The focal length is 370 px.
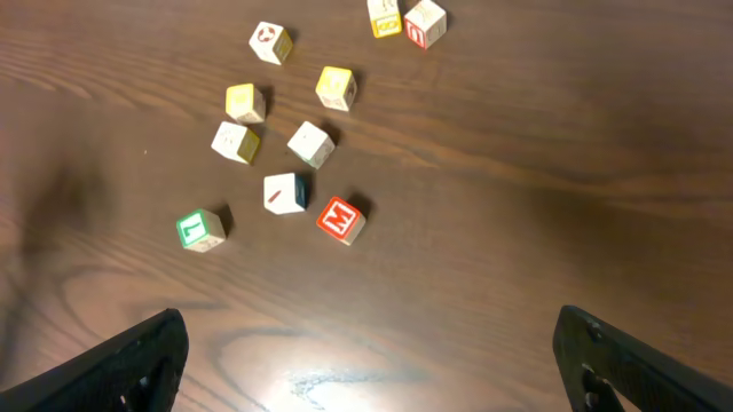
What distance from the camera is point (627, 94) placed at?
1.095 feet

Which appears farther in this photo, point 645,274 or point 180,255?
point 180,255

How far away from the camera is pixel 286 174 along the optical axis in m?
0.350

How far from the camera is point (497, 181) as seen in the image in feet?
1.108

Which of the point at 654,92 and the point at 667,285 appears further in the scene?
the point at 654,92

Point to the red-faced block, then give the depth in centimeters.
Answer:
(341, 220), 32.6 centimeters

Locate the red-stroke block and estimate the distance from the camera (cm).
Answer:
[286,191], 34.5 cm

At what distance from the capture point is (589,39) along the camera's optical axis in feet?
1.162

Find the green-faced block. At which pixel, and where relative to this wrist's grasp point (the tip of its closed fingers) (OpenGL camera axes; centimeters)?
(202, 229), offset (-15.2, 1.1, -25.6)

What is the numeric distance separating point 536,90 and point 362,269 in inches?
9.29

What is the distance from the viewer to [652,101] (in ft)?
1.076

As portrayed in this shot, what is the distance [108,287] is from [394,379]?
0.313m

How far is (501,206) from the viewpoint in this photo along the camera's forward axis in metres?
0.332

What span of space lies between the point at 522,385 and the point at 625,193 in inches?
7.15

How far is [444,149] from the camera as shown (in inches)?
13.99

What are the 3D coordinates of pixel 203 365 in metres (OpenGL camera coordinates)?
(-0.151, -0.152, -0.348)

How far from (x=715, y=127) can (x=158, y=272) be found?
533 mm

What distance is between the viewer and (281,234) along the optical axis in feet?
1.203

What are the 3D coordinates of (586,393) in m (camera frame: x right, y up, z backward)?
(0.050, -0.043, -0.083)

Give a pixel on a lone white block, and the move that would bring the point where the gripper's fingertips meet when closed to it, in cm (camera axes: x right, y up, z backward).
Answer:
(272, 42), offset (-9.5, 20.4, -29.3)

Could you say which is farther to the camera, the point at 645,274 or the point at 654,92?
the point at 654,92
